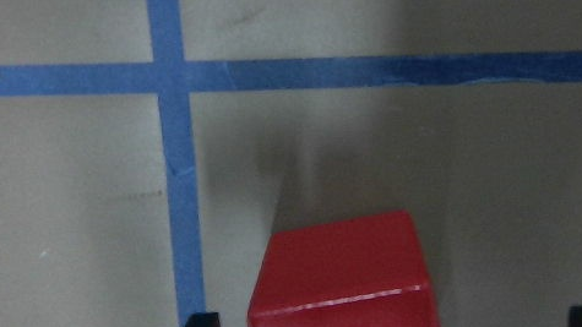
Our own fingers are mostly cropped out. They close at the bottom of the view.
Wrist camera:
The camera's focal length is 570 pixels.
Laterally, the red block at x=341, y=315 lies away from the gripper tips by 1.4 centimetres to the left.
